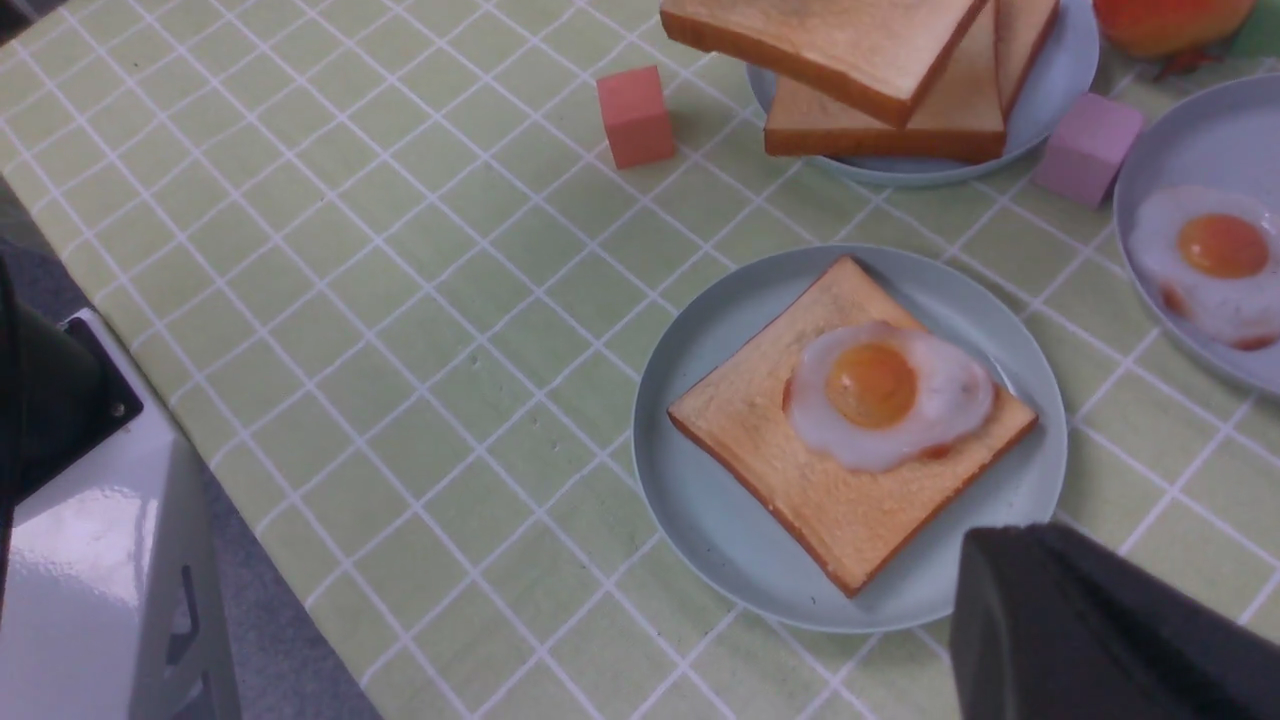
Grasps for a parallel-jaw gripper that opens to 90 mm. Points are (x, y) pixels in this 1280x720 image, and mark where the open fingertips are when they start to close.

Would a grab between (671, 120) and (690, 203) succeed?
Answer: No

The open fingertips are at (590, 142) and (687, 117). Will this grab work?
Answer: Yes

